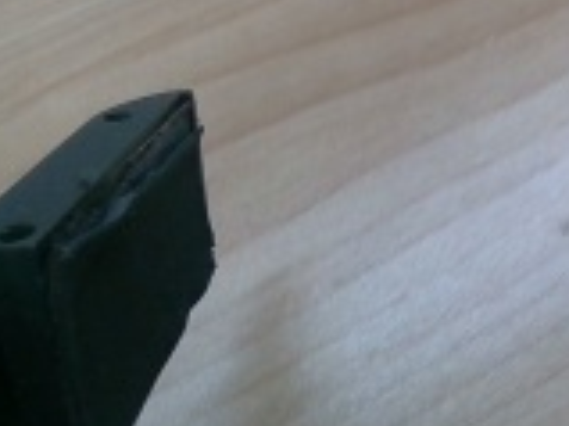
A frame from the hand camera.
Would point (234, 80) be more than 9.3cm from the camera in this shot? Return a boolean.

True

